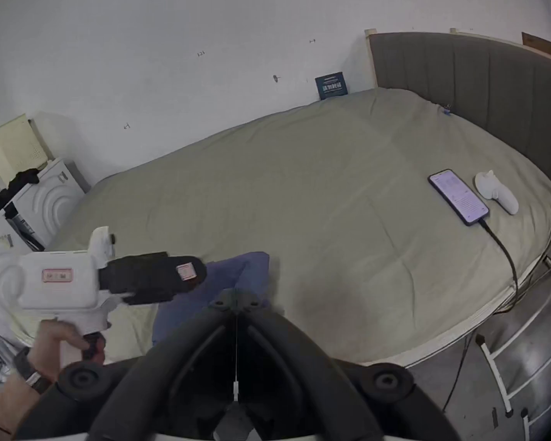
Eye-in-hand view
Estimate how far from the lens the spot at pixel (242,92) is. Use centimeters. Just the number. Answer: 106.9
Can you measure the spot at pixel (100,195) to the spot at pixel (63,115)? Use centimeters. Just the number. Answer: 76.3
Length of the straight line joining the spot at pixel (146,66) and the spot at pixel (205,152)? Use centimeters. Just the number. Answer: 66.4
distance from the spot at pixel (329,69) to the spot at pixel (242,92)? Use centimeters. Just the number. Answer: 52.4
In this picture, how far from the camera is the spot at pixel (63,115)? Use centimeters. Just the number. Answer: 89.8
